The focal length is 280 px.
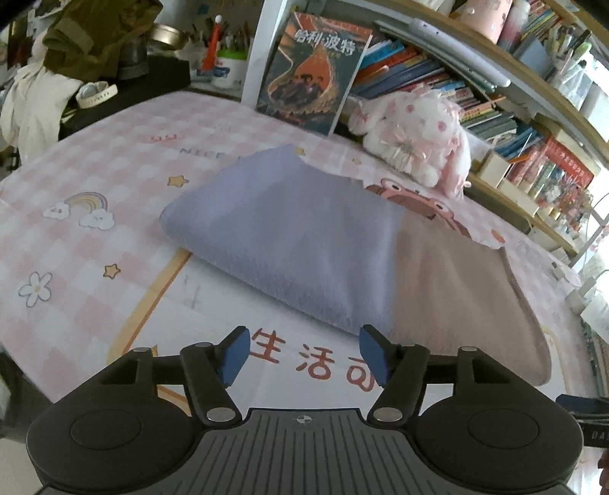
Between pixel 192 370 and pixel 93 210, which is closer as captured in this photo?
pixel 192 370

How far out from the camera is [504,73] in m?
0.403

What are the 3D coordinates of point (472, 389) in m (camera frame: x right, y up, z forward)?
(0.046, -0.035, 0.063)

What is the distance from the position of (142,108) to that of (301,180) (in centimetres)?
39.0

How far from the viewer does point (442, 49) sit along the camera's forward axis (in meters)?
0.382

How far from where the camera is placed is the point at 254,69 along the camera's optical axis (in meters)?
0.477

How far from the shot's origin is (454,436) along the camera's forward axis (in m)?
0.048

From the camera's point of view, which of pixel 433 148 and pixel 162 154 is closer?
pixel 162 154

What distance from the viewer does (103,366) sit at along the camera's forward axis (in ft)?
0.478

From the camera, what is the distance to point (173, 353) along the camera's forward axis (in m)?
0.170

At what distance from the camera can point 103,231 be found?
21.7cm

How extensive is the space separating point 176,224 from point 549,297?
57.3 cm

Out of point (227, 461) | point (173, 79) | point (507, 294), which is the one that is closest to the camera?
point (227, 461)

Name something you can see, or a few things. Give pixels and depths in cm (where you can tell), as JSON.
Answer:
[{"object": "folded garment", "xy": [305, 236], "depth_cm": 23.7}, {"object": "table", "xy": [76, 289], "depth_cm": 17.2}, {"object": "bookshelf", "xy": [539, 94]}, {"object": "large upright book", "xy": [312, 72], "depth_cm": 44.0}]

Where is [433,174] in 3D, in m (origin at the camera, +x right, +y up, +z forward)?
(0.227, 0.157, 0.452)

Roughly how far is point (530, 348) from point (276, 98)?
57.0cm

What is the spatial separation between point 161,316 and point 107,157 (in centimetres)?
26.4

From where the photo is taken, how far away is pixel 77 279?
0.178 metres
